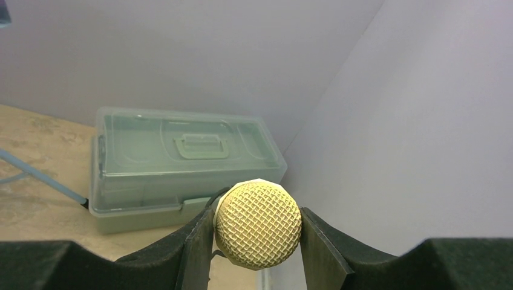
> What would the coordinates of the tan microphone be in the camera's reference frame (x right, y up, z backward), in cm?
(-0.2, -3.2, -12.2)
